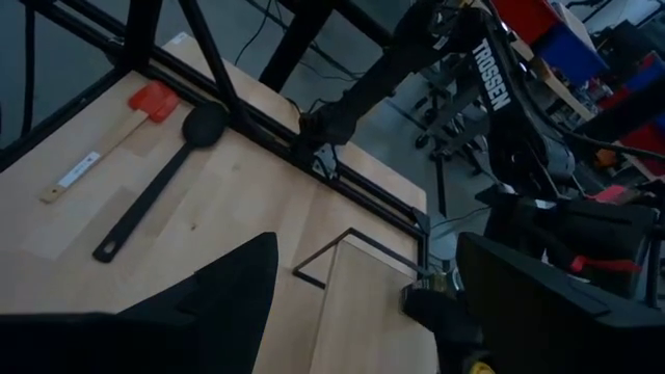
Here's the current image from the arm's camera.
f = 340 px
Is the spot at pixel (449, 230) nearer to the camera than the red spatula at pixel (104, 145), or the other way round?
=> The red spatula at pixel (104, 145)
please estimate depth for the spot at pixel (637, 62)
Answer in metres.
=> 2.89 m
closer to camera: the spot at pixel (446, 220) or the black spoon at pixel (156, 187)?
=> The black spoon at pixel (156, 187)
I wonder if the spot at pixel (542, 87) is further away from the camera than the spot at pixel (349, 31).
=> No
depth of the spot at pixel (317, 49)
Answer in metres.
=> 2.62 m
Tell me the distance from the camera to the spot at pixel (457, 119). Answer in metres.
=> 2.70 m
